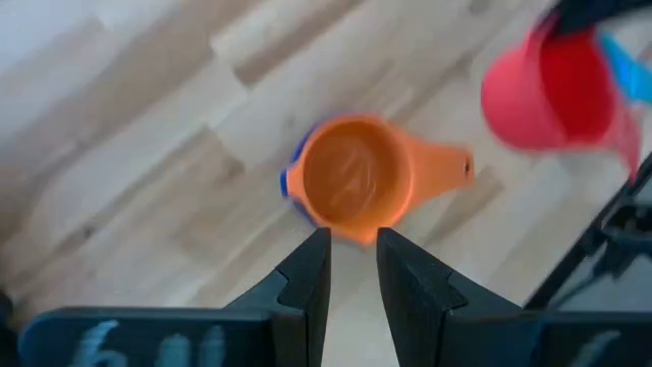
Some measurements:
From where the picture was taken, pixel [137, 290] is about 23.2 cm away.
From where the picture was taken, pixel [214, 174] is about 24.4 cm away.
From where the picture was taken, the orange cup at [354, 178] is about 26.1 cm away.
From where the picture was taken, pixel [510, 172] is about 31.7 cm away.
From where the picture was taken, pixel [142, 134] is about 23.1 cm away.
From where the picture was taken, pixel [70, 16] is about 21.8 cm away.
